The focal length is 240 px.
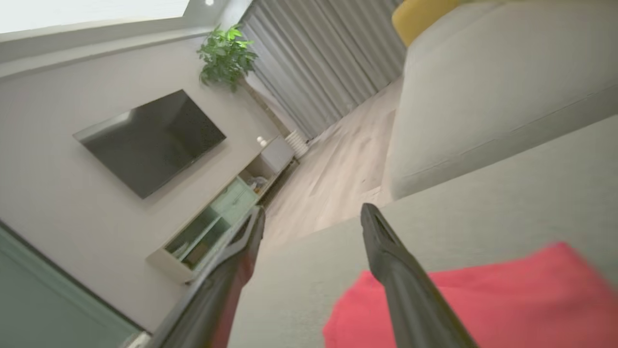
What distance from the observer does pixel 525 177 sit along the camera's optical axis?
251mm

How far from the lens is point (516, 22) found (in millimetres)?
705

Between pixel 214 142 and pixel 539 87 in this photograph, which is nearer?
pixel 539 87

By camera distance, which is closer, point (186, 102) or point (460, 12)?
point (460, 12)

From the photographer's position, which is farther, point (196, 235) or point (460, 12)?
point (196, 235)

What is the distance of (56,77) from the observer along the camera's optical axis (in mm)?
1944

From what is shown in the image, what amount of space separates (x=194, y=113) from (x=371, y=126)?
1.909 meters

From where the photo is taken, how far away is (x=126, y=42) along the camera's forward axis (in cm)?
250.4

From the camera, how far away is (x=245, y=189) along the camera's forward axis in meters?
2.448

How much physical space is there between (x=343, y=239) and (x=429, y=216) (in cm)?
15.0

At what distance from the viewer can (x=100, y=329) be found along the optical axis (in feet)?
4.674

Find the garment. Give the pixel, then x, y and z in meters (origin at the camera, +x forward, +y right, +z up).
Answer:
(482, 300), at (0.146, 0.114, -0.082)

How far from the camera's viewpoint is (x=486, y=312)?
135 mm

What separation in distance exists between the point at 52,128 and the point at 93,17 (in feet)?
3.532

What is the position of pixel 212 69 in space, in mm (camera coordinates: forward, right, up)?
(3082, -1207, 1307)

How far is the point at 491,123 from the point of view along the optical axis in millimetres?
424

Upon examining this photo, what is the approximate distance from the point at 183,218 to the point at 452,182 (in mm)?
2307

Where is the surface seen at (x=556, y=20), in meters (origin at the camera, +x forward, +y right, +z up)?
(0.537, 0.573, 0.357)
